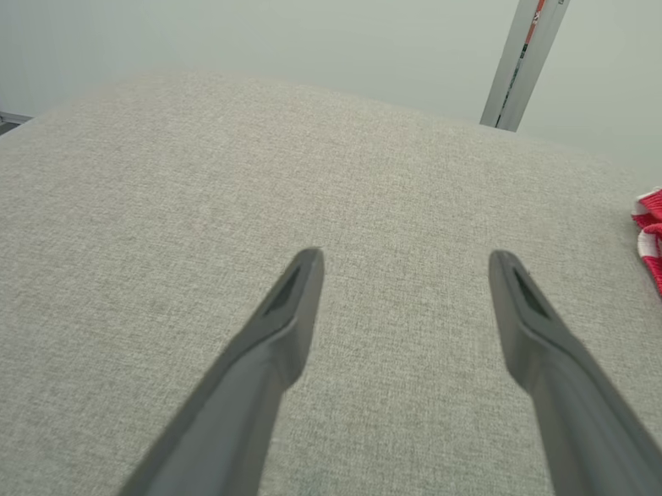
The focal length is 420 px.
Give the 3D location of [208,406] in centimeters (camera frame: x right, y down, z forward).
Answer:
(-1.9, 2.5, 6.8)

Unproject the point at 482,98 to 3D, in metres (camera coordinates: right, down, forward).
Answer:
(0.278, -0.278, 0.726)

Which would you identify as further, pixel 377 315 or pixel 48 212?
pixel 48 212

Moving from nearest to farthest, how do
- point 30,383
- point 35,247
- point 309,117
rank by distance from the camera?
point 30,383
point 35,247
point 309,117

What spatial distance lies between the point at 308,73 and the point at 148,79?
382mm

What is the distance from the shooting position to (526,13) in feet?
2.053

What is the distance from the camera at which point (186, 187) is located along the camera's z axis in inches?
11.33

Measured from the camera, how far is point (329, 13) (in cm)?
69.5

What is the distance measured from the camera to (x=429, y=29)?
26.52 inches

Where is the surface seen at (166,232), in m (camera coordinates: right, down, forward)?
(-0.094, -0.009, 0.255)

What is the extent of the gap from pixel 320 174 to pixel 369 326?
13.8cm

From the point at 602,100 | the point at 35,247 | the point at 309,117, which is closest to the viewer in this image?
the point at 35,247

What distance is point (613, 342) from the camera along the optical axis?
21.2cm

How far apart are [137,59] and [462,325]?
2.761 feet

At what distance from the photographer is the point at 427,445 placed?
175 millimetres

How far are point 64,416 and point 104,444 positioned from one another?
0.071 ft

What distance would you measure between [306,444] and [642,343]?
19.3 centimetres

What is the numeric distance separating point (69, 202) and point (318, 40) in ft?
1.914

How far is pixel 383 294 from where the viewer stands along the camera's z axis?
228 millimetres

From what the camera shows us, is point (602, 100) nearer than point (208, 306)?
No

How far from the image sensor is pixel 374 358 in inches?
7.91

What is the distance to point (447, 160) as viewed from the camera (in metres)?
0.344

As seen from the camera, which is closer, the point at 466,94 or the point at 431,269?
the point at 431,269
